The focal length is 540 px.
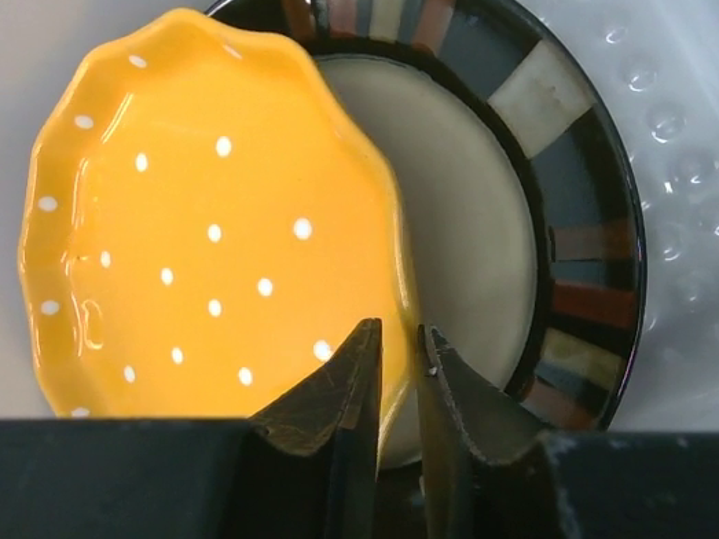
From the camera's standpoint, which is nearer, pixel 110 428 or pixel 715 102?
pixel 110 428

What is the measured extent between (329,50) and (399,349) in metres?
0.110

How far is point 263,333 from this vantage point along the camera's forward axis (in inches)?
7.52

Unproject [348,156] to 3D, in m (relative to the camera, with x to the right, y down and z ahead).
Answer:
(-0.003, -0.034, 0.164)

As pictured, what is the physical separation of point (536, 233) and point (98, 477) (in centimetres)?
15.3

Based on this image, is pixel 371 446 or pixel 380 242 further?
pixel 380 242

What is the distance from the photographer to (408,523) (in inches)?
7.22

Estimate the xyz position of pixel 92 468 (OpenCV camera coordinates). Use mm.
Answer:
(-16, 12, 34)

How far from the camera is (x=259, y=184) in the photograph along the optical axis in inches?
7.26

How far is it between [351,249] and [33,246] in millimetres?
143

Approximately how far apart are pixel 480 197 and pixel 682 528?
15.6 centimetres

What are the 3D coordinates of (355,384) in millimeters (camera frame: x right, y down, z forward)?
(-1, 21, 98)

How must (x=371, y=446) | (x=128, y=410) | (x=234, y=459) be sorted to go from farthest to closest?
(x=128, y=410), (x=371, y=446), (x=234, y=459)

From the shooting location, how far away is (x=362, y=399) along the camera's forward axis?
0.092m

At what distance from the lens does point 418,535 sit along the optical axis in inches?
7.20

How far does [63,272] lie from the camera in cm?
23.5

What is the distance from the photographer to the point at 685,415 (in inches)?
6.52

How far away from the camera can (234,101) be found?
183mm

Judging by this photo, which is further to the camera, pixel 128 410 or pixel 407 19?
pixel 128 410

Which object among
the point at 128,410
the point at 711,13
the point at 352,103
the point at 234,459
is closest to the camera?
the point at 234,459

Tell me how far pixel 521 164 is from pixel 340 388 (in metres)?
0.106

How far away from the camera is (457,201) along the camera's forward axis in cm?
18.2

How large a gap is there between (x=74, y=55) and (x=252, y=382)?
0.144 meters
